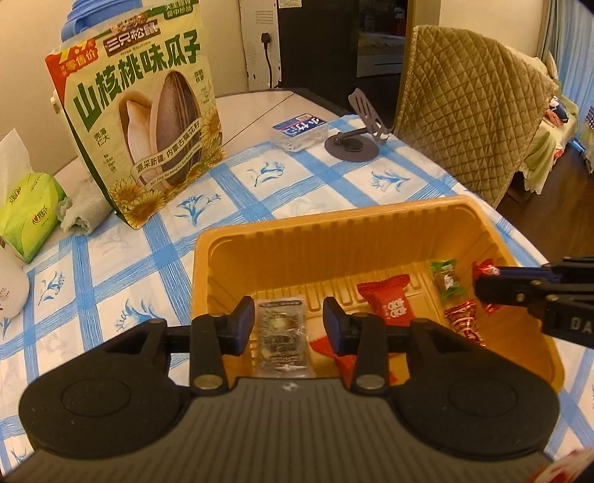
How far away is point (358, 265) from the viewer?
25.7 centimetres

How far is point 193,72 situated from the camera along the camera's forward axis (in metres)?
0.28

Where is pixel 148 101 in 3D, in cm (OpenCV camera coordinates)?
(-15.7, -14.8, 25.4)

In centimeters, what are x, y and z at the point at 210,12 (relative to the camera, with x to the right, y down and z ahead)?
(-27.4, -76.5, 69.8)

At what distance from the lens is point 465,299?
0.23 meters

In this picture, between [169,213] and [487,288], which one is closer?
[487,288]

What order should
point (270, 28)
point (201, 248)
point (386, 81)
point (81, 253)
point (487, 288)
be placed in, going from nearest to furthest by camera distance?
point (487, 288) → point (201, 248) → point (81, 253) → point (270, 28) → point (386, 81)

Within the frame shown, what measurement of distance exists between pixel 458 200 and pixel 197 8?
361 millimetres

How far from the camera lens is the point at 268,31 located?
2.130 feet

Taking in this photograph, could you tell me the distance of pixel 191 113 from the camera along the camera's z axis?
0.31m

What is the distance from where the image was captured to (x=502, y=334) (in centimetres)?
18.4

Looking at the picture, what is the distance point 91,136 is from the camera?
0.21 metres

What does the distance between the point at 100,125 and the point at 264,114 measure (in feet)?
1.15

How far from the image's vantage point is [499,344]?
0.18 metres

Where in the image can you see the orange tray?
(375,219)

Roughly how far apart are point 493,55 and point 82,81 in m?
0.81

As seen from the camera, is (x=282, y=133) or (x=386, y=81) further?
(x=386, y=81)

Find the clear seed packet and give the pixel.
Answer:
(283, 334)

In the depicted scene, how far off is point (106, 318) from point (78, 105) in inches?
8.60
